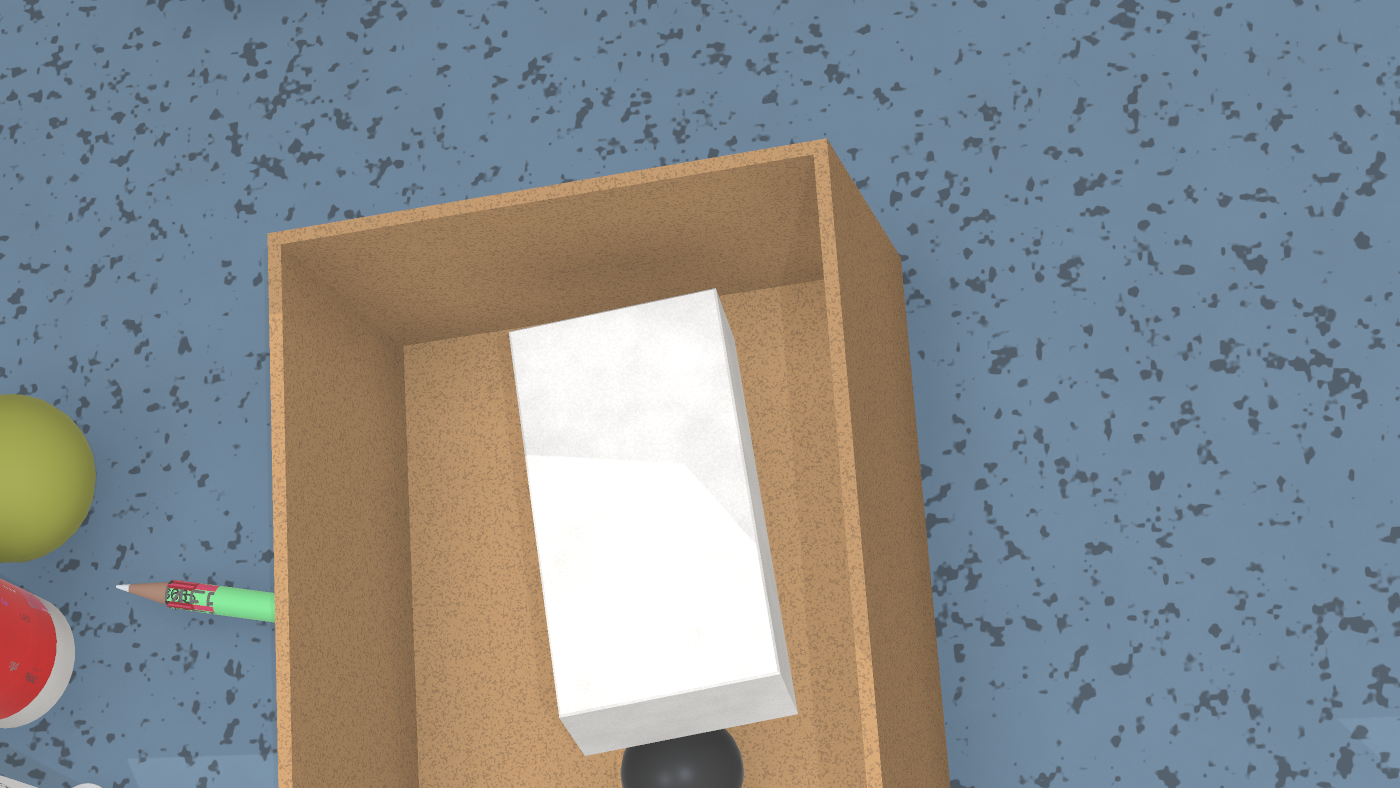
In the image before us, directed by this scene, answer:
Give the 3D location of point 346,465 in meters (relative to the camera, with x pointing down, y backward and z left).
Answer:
(0.026, -1.028, 0.126)

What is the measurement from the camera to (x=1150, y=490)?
3.323 feet

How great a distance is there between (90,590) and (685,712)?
0.908 ft

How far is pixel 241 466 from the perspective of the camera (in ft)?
3.65

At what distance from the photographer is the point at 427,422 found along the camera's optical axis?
1.09 metres

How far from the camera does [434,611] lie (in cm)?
107.0

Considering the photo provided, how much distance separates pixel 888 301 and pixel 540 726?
7.84 inches

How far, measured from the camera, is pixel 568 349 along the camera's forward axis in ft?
3.31

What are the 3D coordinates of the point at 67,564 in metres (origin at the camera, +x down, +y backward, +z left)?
(0.066, -1.121, 0.246)

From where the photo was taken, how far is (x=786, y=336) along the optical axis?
41.87 inches

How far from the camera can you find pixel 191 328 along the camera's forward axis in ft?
3.73

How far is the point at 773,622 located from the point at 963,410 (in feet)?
0.42

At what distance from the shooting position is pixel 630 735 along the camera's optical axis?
0.98 m

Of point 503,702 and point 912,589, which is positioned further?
point 503,702

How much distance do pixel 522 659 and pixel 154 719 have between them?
0.15 metres

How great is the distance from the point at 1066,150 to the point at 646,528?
22.0 cm

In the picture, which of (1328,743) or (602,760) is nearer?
(1328,743)

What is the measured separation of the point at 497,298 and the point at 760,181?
136 millimetres

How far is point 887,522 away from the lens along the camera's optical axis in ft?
3.15

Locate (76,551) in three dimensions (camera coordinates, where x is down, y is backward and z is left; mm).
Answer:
(61, -1121, 243)
